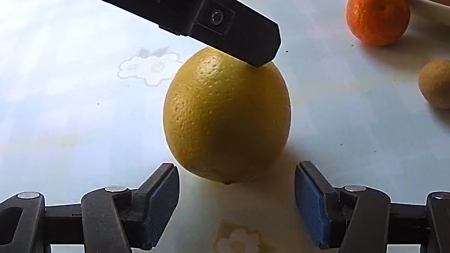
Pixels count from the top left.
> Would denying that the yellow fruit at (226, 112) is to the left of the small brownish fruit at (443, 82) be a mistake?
yes
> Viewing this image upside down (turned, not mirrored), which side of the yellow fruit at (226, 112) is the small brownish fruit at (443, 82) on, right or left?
left
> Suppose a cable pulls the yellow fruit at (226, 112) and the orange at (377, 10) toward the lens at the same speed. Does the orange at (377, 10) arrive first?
no
